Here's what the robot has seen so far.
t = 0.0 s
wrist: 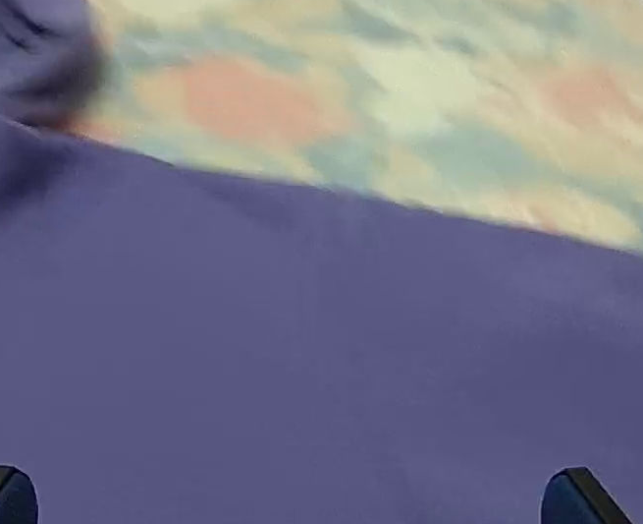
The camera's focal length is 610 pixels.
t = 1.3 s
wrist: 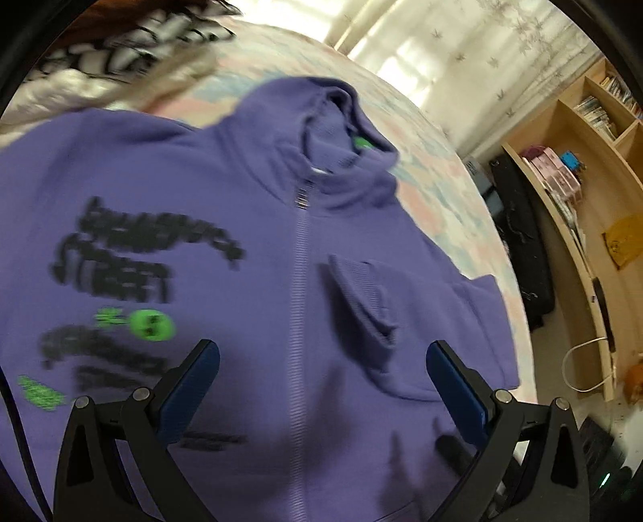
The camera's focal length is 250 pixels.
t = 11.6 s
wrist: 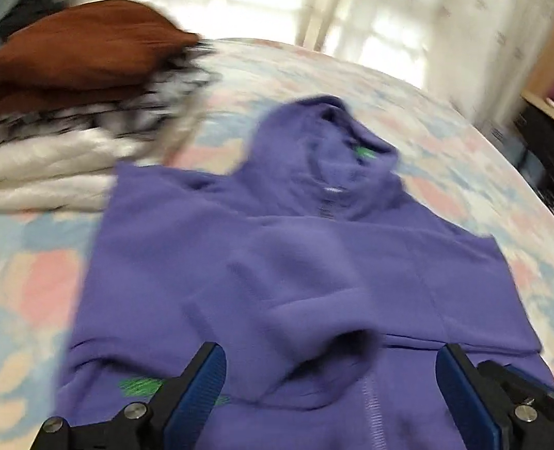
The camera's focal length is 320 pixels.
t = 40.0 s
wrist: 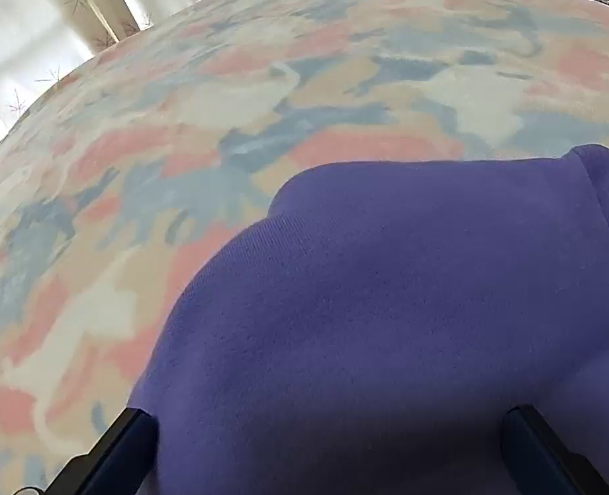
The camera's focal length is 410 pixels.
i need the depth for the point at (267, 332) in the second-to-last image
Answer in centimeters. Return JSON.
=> {"result_cm": 21.0}
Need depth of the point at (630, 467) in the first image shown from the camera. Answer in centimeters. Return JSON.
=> {"result_cm": 18.3}
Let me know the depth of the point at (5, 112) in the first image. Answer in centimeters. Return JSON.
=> {"result_cm": 24.7}
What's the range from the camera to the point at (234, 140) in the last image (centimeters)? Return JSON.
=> {"result_cm": 31.0}
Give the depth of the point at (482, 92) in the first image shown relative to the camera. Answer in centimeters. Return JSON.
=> {"result_cm": 35.6}
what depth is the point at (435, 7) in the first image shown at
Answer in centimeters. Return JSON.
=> {"result_cm": 42.9}
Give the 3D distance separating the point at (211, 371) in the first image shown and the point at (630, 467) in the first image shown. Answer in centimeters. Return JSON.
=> {"result_cm": 15.3}
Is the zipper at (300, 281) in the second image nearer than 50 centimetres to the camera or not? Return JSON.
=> {"result": true}
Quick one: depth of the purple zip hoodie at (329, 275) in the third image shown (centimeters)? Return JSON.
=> {"result_cm": 22.0}
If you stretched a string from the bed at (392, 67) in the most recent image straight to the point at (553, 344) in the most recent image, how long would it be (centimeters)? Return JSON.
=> {"result_cm": 28.7}
